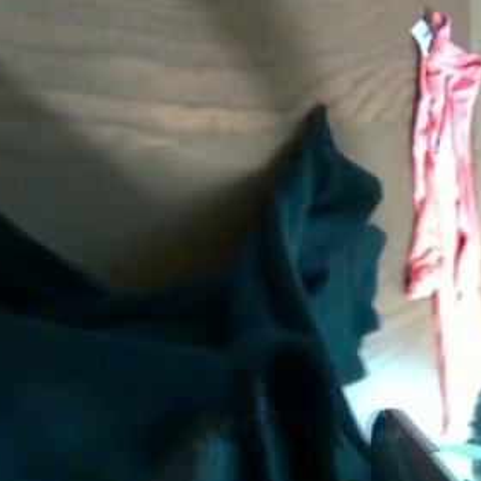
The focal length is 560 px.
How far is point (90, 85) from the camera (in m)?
0.30
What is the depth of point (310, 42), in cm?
47.4
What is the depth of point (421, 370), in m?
0.73
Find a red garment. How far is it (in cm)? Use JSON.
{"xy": [445, 253], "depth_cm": 74.4}
